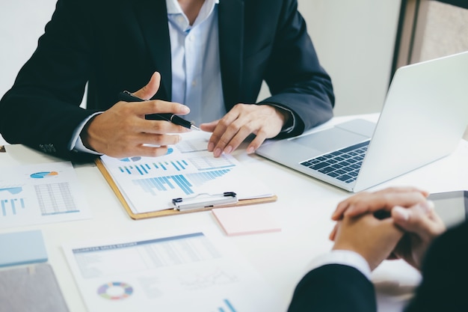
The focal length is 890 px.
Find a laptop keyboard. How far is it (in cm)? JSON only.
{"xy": [340, 162], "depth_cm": 134.9}
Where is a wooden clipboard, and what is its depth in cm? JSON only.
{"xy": [170, 210], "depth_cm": 118.5}
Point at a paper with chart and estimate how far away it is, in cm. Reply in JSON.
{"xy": [180, 177], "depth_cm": 127.6}
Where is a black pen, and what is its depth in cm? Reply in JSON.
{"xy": [161, 115], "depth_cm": 130.0}
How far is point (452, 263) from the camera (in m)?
0.791
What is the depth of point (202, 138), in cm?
144.2
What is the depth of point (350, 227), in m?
1.056
